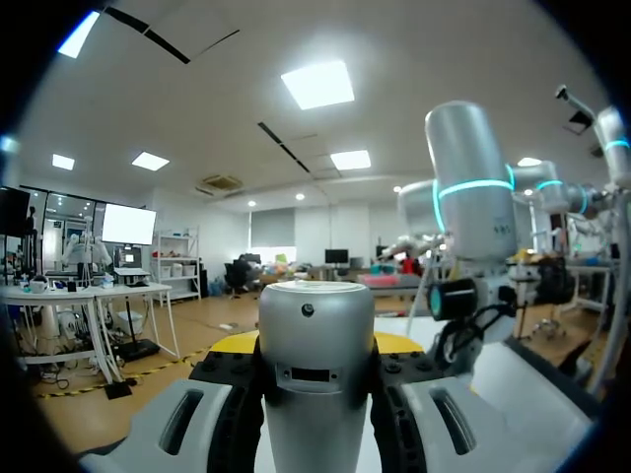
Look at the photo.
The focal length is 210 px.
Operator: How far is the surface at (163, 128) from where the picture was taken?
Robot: ~6.0 ft
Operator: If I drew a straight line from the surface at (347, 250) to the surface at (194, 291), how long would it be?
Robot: ~12.6 ft
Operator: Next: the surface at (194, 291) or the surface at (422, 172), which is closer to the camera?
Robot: the surface at (422, 172)
